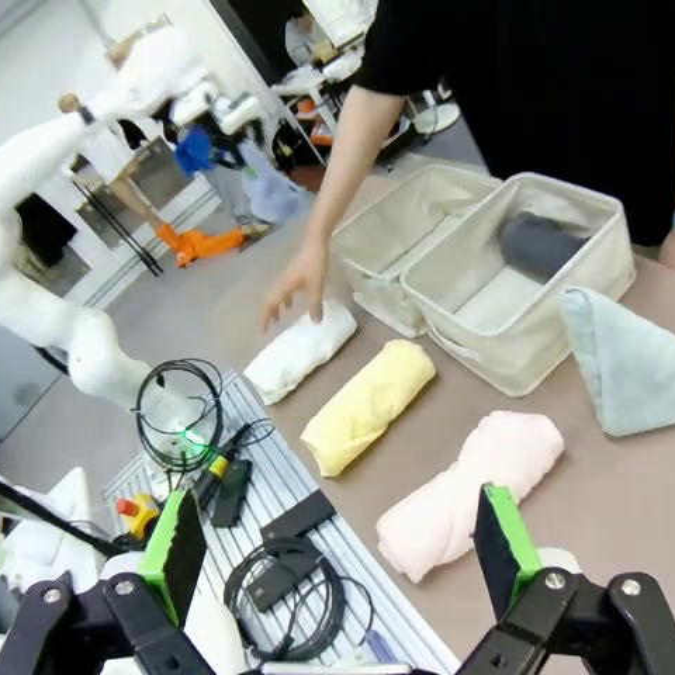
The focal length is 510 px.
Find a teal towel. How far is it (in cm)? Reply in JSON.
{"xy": [650, 378], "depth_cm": 48.2}
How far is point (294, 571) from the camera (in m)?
0.811
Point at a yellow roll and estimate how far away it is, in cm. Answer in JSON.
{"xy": [378, 393], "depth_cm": 71.3}
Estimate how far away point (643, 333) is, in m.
0.465
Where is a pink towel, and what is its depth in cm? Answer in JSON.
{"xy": [513, 449], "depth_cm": 54.6}
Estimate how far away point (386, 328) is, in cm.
88.6
